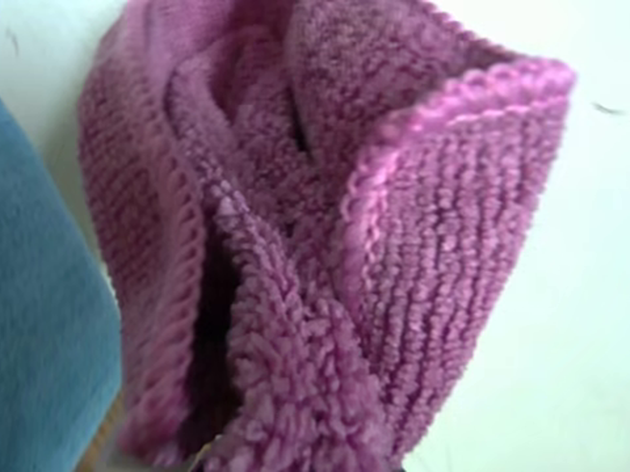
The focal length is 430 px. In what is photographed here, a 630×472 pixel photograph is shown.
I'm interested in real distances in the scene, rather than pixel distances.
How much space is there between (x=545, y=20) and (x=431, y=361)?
0.522 feet

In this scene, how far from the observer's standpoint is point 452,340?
91 millimetres

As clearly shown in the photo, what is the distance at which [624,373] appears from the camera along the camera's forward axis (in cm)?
29.0

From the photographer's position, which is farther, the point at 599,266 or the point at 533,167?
the point at 599,266

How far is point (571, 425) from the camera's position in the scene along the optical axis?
1.069ft

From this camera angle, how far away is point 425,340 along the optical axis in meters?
0.090

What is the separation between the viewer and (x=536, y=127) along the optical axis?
91 millimetres

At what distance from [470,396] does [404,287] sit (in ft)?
0.891

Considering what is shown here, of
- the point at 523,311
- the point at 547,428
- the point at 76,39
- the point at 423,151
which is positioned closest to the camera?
the point at 423,151

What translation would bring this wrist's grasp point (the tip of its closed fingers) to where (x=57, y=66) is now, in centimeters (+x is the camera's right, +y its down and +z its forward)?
(-12.3, -11.8, 10.9)

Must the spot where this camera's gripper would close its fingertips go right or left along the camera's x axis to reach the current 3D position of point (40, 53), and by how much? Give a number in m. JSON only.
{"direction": "left", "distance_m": 0.130}

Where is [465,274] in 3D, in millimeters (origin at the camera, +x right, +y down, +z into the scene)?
(32, 8, 92)

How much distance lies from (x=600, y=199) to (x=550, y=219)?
0.024 metres

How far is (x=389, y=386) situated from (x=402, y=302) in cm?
1.7

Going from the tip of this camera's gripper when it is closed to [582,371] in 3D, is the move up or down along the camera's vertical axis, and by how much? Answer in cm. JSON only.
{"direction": "down", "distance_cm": 5.8}

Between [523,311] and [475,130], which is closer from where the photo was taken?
[475,130]

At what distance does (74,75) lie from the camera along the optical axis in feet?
0.674

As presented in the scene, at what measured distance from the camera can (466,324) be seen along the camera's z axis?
92mm

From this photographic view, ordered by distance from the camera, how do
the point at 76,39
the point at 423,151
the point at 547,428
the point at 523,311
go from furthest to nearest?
the point at 547,428 > the point at 523,311 > the point at 76,39 > the point at 423,151

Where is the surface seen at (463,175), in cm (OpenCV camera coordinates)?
(3.1, -1.3, 9.1)

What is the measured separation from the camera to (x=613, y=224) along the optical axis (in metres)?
0.227

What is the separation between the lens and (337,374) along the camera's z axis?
77 millimetres

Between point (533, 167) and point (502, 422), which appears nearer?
point (533, 167)

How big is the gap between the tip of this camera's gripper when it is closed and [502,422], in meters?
0.301

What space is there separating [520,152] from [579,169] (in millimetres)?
147

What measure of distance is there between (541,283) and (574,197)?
5.8 centimetres

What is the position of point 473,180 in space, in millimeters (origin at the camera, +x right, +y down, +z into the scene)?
(33, -12, 92)
